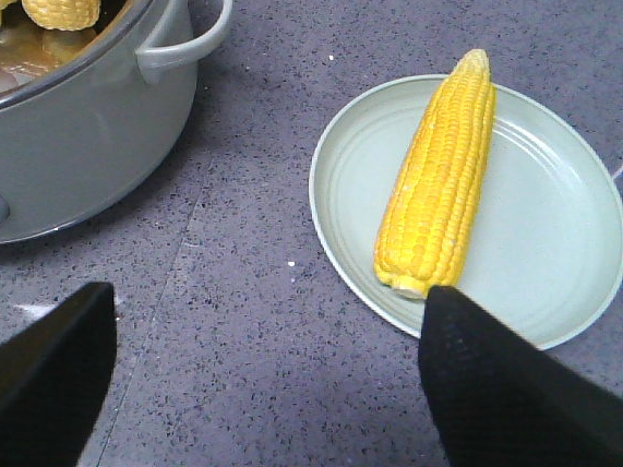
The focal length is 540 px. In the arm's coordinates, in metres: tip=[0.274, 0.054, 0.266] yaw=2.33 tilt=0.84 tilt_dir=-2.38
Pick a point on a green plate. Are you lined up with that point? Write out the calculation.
Green plate: at (543, 264)
Where the gripper would land if it went straight down: (265, 410)
Gap right in the picture ≈ 0.173 m
Gap up in the picture ≈ 0.088 m
Picture right, in the arm's axes = (cos(yaw), sin(yaw)) = (cos(2.33), sin(2.33)) = (-0.688, 0.725)
Picture up, in the arm's axes = (-sin(yaw), cos(yaw)) = (-0.725, -0.688)
Move = gap right · picture right + gap up · picture up = 0.173 · (-0.688, 0.725) + 0.088 · (-0.725, -0.688) = (-0.183, 0.065) m
New position = tip + move = (0.274, 0.054) + (-0.183, 0.065) = (0.091, 0.119) m
Length of the move = √((-0.183)² + 0.065²) = 0.194 m
Lined up (within 0.02 m)? 0.194 ≥ 0.02, so no
